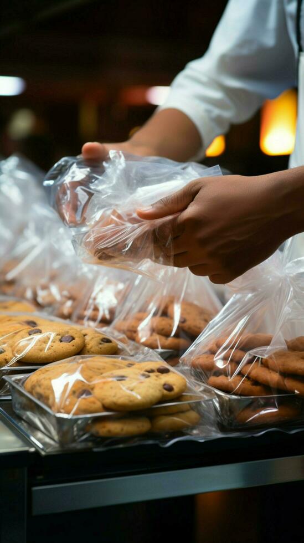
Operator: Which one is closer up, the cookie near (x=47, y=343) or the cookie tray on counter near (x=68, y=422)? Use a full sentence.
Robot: Between the cookie near (x=47, y=343) and the cookie tray on counter near (x=68, y=422), the lens is nearest to the cookie tray on counter.
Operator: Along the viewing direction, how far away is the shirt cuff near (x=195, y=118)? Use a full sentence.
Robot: Seen from the camera, the shirt cuff near (x=195, y=118) lies at a depth of 149.3 cm.
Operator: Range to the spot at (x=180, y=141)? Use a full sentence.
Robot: The picture puts the spot at (x=180, y=141) at a depth of 147.4 cm.
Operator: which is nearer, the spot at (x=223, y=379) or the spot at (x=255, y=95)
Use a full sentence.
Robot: Looking at the spot at (x=223, y=379) and the spot at (x=255, y=95), the camera sits closer to the spot at (x=223, y=379).
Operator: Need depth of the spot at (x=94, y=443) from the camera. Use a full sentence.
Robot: The distance between the lens and the spot at (x=94, y=443) is 80.8 cm.
